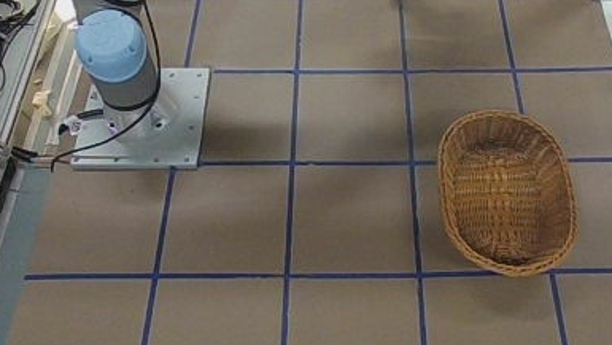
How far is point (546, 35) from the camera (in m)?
1.34
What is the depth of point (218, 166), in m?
1.18
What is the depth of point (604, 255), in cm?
107.6
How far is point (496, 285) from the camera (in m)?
1.05
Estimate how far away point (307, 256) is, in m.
1.08
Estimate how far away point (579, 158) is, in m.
1.18
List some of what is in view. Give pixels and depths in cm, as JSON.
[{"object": "wicker basket", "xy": [507, 183], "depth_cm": 113.3}]
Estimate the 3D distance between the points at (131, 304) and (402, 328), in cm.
48.0
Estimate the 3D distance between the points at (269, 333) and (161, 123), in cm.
48.3
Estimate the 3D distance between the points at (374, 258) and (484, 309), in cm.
21.3
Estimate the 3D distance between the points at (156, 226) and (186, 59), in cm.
41.3
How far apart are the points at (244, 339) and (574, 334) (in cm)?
56.6
